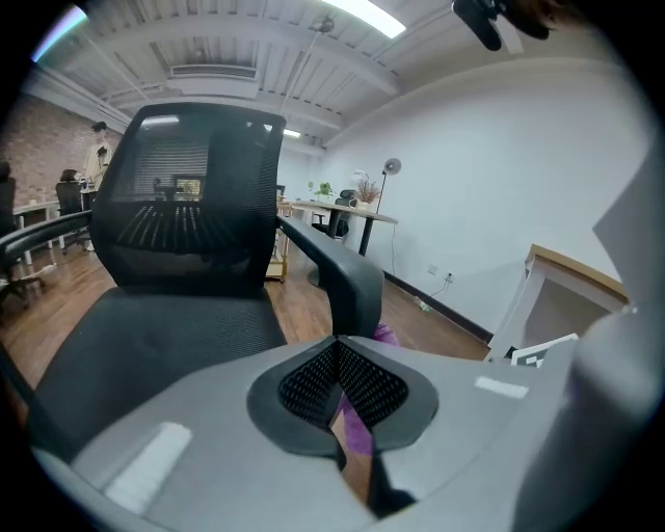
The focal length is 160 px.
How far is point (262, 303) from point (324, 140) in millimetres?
4908

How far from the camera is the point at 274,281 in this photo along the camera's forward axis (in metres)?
1.396

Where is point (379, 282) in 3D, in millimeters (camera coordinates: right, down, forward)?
(41, 18, 133)

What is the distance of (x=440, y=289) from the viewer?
1388mm

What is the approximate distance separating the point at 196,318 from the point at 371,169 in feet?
9.045

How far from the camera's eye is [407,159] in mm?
1694

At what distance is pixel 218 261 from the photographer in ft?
1.090

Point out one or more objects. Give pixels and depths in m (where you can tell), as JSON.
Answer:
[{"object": "armrest", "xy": [348, 276], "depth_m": 0.123}, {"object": "mesh backrest", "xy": [187, 196]}]

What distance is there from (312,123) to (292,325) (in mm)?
4559

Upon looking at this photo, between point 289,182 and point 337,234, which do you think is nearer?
point 337,234

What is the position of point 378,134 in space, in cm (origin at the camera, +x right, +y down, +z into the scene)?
(74.5, -207.2, 211.0)

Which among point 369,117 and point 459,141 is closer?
point 459,141

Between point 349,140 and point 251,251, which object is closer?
point 251,251

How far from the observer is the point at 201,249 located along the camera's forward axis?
307mm

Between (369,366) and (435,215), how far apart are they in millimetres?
1808

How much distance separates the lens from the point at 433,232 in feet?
4.807

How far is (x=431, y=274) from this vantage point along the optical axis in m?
1.477

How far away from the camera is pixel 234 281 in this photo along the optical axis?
0.367m
